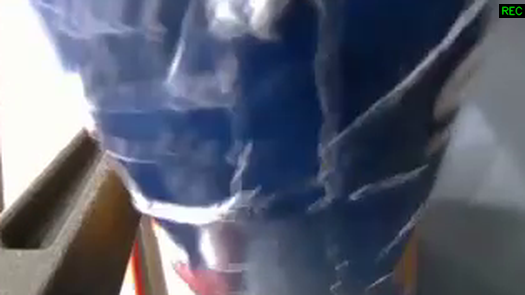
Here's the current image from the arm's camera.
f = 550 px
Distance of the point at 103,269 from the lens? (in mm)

~96 millimeters

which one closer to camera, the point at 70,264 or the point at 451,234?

the point at 70,264

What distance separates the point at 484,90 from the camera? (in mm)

~219 millimeters

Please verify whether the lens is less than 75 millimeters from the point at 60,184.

no

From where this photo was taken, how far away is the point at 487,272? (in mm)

~181 millimeters

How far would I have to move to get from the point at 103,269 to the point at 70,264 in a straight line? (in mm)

~12 millimeters

